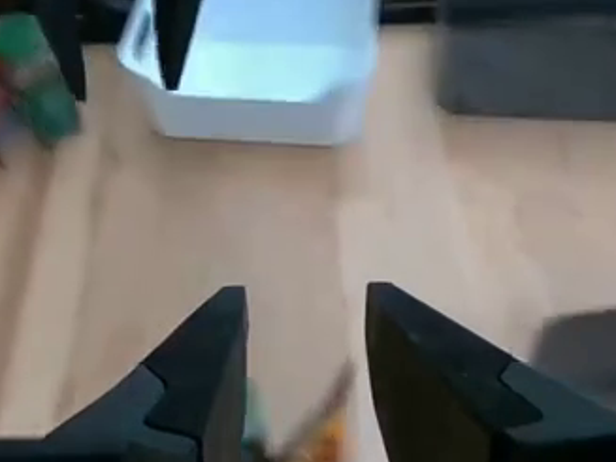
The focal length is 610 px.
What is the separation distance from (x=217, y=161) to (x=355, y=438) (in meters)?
0.244

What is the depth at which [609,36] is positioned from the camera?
1.637 ft

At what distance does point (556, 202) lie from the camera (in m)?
0.486

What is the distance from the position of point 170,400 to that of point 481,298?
400mm

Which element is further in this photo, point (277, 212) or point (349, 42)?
point (349, 42)

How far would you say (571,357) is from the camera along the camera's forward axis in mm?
336

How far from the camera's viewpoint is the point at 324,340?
421mm

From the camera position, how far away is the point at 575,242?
0.467 meters

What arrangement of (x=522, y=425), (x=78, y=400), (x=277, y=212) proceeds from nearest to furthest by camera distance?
(x=522, y=425), (x=78, y=400), (x=277, y=212)

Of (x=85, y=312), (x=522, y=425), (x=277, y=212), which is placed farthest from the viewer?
(x=277, y=212)

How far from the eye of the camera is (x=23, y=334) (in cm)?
41.8

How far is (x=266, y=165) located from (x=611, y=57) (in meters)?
0.279

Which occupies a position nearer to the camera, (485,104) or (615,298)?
(615,298)

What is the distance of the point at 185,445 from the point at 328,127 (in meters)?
0.432

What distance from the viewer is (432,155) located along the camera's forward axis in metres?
0.511

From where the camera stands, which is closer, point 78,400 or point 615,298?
point 78,400

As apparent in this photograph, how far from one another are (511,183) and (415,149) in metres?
0.079

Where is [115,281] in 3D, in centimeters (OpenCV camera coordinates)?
(-14.3, 3.8, 44.2)

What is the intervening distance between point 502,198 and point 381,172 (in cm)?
9.4

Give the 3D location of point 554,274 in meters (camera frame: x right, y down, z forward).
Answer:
(0.172, 0.030, 0.452)

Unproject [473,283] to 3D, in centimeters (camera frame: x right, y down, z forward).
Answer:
(11.5, 3.7, 44.7)

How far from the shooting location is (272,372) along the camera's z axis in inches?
16.05

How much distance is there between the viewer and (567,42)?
1.629 ft
